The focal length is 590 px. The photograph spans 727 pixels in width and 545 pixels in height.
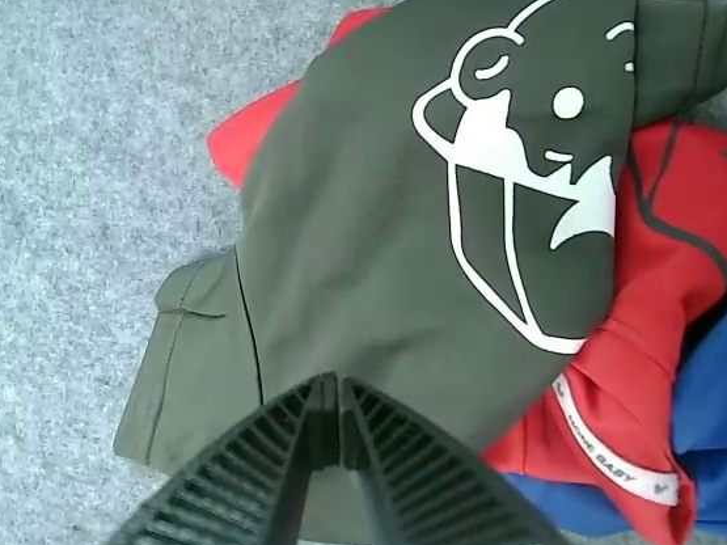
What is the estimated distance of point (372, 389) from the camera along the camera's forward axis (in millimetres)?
124

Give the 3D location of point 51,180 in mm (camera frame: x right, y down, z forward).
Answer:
(-159, -47, 306)

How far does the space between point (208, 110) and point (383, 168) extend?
0.370ft

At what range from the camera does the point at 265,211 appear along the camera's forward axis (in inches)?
9.45

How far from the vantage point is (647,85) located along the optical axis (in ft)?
0.643

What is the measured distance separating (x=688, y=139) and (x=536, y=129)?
0.050 m

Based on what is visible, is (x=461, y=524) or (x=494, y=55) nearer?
(x=461, y=524)

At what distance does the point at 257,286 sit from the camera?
24.6cm

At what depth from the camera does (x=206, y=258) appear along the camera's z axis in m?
0.289

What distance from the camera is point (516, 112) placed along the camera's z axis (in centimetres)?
20.1

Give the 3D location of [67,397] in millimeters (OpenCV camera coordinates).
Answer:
(-154, 65, 308)

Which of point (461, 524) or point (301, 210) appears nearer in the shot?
point (461, 524)

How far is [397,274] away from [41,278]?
199mm

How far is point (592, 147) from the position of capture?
0.194 metres

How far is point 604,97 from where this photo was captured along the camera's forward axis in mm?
194

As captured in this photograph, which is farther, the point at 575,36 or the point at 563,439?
the point at 563,439

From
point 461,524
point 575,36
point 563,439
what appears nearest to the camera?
point 461,524

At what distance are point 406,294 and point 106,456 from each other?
192mm

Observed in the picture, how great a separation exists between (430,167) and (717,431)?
132 millimetres

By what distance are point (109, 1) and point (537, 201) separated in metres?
0.232

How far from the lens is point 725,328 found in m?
0.174

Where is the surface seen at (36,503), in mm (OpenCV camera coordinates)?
(-175, 123, 314)

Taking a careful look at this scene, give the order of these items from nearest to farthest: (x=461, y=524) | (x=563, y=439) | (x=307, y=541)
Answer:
1. (x=461, y=524)
2. (x=563, y=439)
3. (x=307, y=541)
